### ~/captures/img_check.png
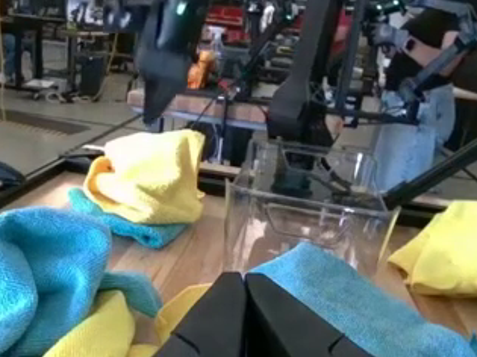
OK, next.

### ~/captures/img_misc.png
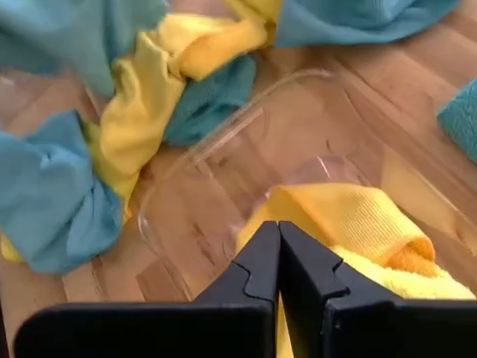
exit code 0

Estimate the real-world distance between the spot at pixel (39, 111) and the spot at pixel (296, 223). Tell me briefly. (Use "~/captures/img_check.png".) Around 500.6 cm.
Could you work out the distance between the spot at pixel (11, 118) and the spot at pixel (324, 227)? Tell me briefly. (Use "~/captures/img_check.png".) 478.6 cm
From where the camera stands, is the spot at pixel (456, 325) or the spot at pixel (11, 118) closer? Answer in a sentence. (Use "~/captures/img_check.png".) The spot at pixel (456, 325) is nearer the lens.
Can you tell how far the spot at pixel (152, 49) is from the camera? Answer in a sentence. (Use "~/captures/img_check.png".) The spot at pixel (152, 49) sits about 51.4 cm away.
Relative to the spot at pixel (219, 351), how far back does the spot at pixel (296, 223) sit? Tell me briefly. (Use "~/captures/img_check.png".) Looks like 41.5 cm.
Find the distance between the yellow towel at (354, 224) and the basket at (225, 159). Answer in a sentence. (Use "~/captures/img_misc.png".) They're about 16.2 cm apart.
